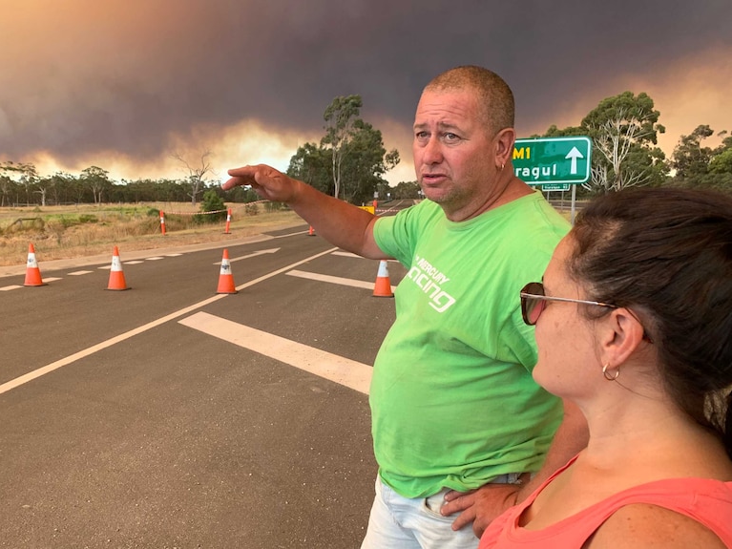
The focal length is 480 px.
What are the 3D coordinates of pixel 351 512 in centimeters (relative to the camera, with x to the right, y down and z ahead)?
(-8, 137, 278)

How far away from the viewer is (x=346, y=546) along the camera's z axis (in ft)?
8.23

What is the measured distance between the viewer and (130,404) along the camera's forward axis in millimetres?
4069

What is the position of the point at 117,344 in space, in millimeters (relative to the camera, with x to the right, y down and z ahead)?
(-2973, 834, 5697)

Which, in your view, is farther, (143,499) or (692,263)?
(143,499)

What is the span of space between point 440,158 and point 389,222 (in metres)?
0.70

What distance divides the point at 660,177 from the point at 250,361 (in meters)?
46.6

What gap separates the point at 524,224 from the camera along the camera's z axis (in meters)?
1.46

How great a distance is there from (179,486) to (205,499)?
0.76ft

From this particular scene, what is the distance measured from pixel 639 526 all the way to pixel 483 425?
0.78 m

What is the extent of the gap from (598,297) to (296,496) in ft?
8.16

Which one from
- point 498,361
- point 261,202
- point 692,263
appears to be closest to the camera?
point 692,263

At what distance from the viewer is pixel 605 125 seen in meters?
43.5

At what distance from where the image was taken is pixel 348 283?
10.4 metres

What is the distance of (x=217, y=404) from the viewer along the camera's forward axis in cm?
415

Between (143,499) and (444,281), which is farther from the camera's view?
(143,499)

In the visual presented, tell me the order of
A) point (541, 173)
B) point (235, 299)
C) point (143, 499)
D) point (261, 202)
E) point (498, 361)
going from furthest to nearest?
point (261, 202)
point (541, 173)
point (235, 299)
point (143, 499)
point (498, 361)

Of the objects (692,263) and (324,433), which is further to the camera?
(324,433)

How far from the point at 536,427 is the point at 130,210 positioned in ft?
178

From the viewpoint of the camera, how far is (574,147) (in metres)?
12.6

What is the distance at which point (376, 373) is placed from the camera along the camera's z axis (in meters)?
1.83

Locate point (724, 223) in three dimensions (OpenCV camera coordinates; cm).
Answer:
(61, -9, 84)

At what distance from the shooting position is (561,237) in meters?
1.41
